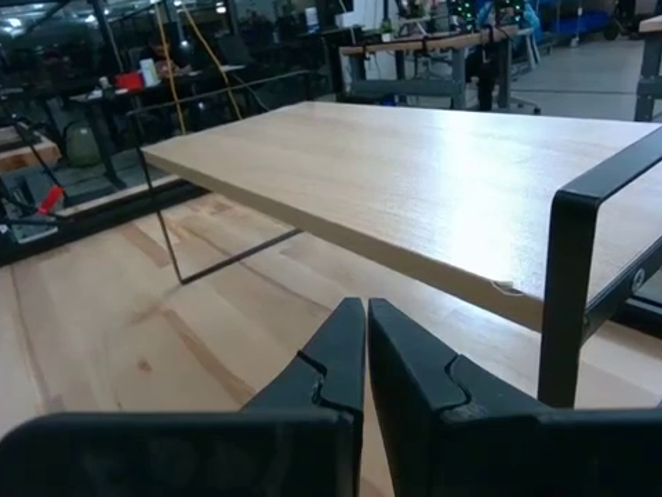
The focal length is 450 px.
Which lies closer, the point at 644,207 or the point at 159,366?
the point at 644,207

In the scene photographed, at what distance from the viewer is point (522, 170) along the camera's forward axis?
0.734ft

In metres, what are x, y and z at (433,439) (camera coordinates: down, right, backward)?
(0.027, 0.014, -0.062)

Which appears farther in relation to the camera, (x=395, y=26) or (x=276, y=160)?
(x=395, y=26)

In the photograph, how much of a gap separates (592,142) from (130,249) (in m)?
0.523

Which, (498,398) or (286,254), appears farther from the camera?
(286,254)

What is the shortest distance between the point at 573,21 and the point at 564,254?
6193 millimetres

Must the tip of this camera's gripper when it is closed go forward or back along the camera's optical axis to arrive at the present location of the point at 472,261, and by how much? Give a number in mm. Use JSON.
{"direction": "forward", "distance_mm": 43}

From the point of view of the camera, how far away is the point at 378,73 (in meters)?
3.621

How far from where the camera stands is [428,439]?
0.065m

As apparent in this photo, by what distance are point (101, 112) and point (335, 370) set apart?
14.135 feet

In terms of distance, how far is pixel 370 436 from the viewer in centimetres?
27.1

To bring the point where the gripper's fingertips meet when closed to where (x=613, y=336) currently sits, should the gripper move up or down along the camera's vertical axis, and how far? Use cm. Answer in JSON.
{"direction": "down", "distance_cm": 4.5}

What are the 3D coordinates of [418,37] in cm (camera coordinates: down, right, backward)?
(-147.9, 61.6, -313.0)

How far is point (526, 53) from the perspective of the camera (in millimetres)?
3675

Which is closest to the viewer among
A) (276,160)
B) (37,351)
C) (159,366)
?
(276,160)

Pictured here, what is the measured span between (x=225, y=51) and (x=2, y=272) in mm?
4027

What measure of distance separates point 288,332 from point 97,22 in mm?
4244

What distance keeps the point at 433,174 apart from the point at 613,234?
0.326 ft

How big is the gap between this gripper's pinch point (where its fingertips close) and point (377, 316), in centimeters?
1.8

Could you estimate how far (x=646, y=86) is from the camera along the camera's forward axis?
2.371m

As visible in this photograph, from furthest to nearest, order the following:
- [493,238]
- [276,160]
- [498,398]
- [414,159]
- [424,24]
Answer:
[424,24], [276,160], [414,159], [493,238], [498,398]

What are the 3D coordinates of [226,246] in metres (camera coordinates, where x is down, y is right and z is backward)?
(-0.003, -0.125, -0.541)

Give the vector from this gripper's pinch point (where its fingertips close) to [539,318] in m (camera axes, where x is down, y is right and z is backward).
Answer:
(0.003, 0.049, -0.019)

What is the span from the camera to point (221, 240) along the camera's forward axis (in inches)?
22.04

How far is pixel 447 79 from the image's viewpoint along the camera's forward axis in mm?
3188

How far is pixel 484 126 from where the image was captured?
0.305 m
